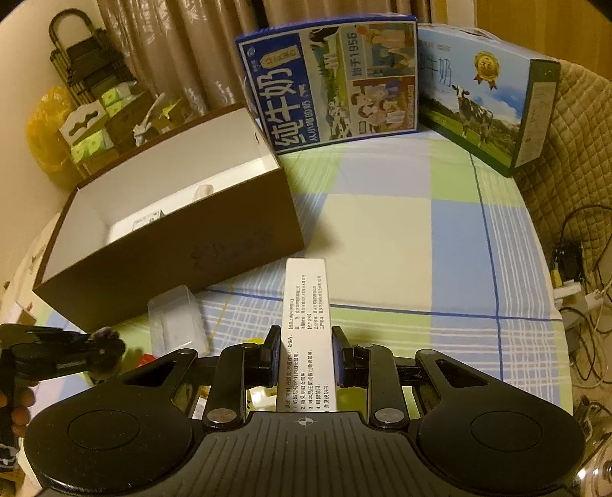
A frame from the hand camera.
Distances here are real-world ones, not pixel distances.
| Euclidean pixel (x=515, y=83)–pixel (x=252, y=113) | 37 cm |
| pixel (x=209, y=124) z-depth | 40 cm |
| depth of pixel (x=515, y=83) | 25 cm |
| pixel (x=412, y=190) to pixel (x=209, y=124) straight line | 33 cm |
